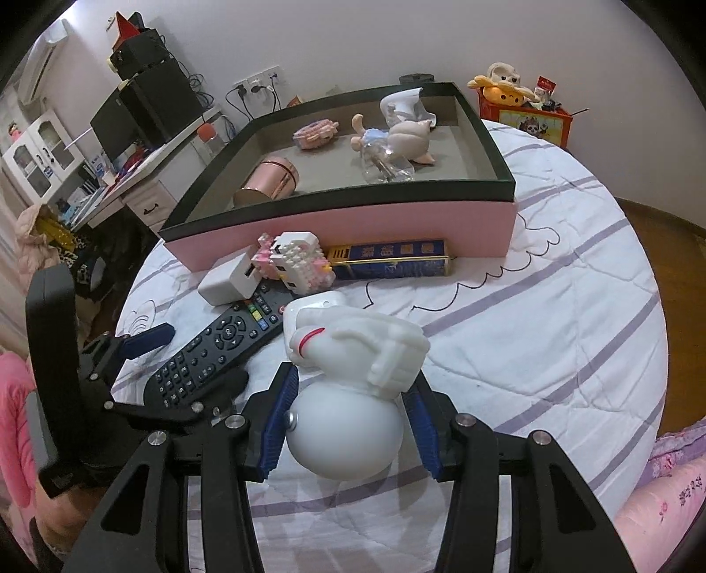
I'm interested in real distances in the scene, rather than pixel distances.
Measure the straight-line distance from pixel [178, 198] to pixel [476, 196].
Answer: Estimated: 42.7 inches.
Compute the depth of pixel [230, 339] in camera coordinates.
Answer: About 6.8 inches.
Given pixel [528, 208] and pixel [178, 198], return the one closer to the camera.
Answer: Pixel [528, 208].
